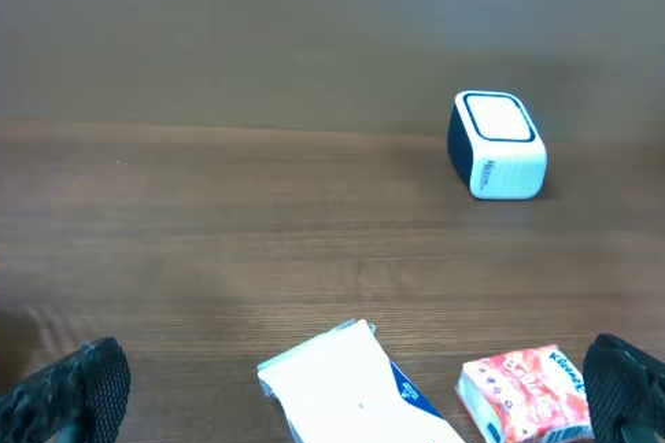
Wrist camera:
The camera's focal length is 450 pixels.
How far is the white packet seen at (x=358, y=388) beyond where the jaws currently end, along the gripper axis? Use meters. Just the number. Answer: 0.111
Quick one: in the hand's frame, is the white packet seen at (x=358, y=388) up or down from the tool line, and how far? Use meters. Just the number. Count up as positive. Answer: -0.134
